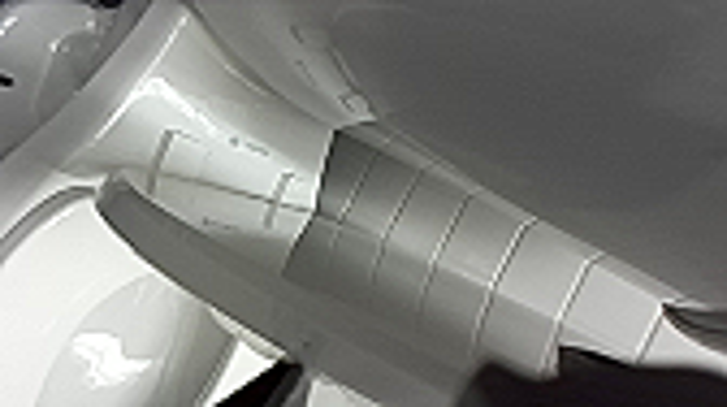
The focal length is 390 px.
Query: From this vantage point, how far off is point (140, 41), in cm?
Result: 29.4 centimeters
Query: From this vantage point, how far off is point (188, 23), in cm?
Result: 29.8 centimeters
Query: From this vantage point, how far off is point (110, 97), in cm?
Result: 28.9 centimeters
